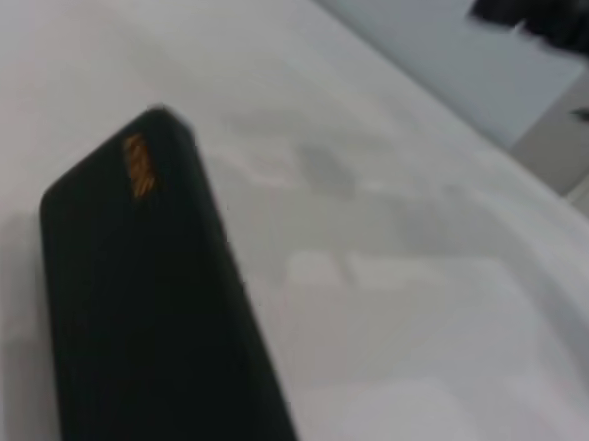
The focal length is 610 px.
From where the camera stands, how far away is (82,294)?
0.206 meters

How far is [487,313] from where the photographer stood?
42.4cm

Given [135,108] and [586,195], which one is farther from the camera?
[586,195]

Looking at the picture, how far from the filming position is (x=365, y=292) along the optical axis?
0.363 metres

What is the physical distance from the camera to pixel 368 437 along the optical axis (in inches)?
11.05

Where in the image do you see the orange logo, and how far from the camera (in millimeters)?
(137, 164), 215 millimeters

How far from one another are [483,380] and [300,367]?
0.440ft

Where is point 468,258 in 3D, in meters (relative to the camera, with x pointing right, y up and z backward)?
(0.133, -0.029, -0.469)

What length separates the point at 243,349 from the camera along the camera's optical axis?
0.161 m

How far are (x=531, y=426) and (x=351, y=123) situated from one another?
28.6 centimetres

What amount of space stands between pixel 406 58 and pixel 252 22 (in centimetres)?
22.6

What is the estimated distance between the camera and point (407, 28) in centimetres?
71.0

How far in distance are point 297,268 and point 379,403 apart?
8.6 centimetres

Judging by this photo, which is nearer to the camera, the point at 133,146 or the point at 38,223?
the point at 133,146

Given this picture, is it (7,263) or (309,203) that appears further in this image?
(309,203)

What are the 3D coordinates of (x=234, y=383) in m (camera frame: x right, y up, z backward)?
(-0.016, -0.043, -0.158)

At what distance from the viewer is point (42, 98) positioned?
0.329 metres

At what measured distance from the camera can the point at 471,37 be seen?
0.686 meters
